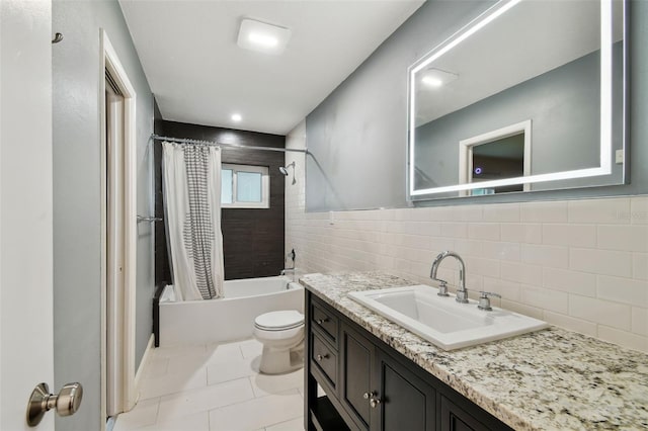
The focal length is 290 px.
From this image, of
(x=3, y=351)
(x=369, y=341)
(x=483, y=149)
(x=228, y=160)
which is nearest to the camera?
(x=3, y=351)

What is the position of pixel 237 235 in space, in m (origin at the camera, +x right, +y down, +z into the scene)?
(-1.23, 0.28, 4.16)

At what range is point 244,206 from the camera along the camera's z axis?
13.9ft

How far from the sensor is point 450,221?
57.8 inches

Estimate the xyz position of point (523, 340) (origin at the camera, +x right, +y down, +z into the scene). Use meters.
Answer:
(0.62, 0.39, 0.91)

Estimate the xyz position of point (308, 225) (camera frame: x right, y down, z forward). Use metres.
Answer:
(-0.19, 0.11, 3.45)

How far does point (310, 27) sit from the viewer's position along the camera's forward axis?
6.29 ft

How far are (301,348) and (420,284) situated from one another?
5.14ft

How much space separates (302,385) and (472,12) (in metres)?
2.53

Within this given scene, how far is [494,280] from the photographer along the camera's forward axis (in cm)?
125

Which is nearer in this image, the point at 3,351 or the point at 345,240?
the point at 3,351

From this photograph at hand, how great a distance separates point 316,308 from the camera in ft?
5.17

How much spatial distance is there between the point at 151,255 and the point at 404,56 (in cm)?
279

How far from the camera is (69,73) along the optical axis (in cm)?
104

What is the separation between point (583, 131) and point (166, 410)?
8.50 feet

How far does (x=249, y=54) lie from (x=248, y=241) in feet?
8.54

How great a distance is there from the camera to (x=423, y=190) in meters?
1.68

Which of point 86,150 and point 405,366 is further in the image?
point 86,150

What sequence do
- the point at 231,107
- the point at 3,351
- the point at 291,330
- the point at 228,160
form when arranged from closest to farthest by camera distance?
the point at 3,351 → the point at 291,330 → the point at 231,107 → the point at 228,160

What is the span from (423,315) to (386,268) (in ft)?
1.93

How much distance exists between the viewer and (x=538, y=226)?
1.09 meters

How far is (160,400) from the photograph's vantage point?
77.8 inches

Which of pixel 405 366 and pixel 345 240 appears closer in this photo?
pixel 405 366
